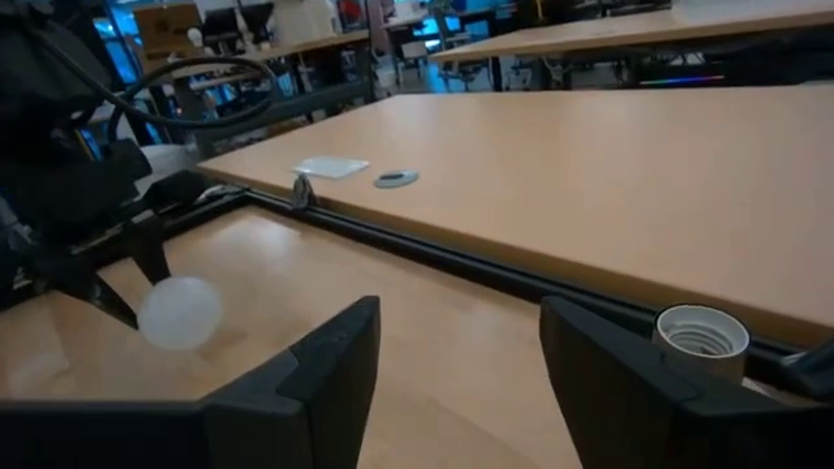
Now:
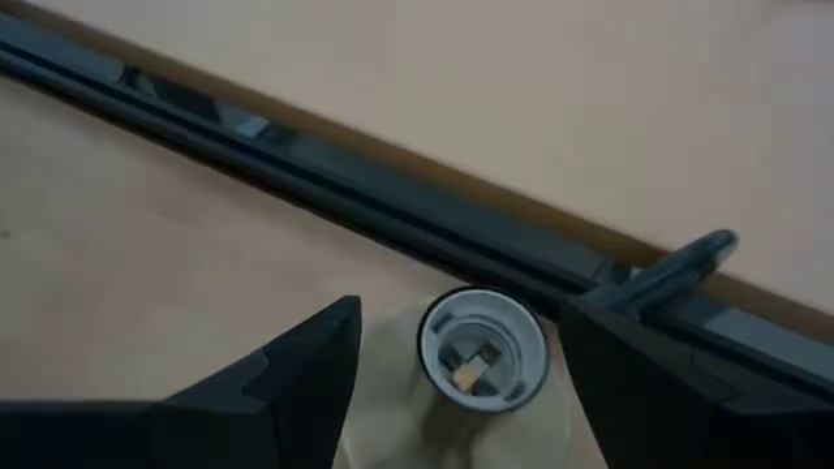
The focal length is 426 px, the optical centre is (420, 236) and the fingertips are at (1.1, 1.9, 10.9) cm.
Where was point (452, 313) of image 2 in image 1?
[674, 323]
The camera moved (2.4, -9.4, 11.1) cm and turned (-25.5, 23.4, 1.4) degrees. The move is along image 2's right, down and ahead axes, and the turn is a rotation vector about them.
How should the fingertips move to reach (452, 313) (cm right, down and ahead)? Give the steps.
Match in image 1: (674, 323)
Lens distortion: small
With the camera's turn undone = (674, 323) rotated by (25.5, -23.4, -1.4) degrees = (475, 125)
Disparity in y = 125 - 313 = -188 px
Pixels from centre = 125 - 236 = -111 px
Depth = (focal length × move down - pixels from centre × move ahead) / disparity = (426 × (-9.4) - (-111) × 11.1) / (-188) = (-4004.4 - (-1232.1)) / (-188) = -2772.3 / (-188) = 14.7 cm
Right of the camera = (x - centre x) × depth / focal length = (452 - 420) × 14.7 / 426 = 1.1 cm
Down from the camera = (y - centre y) × depth / focal length = (313 - 236) × 14.7 / 426 = 2.7 cm
Offset = (right, down, depth) - fingertips = (1.1, 2.7, 14.7) - (1.1, 1.9, 10.9) = (0.0, 0.8, 3.8) cm
Between the fingers? no
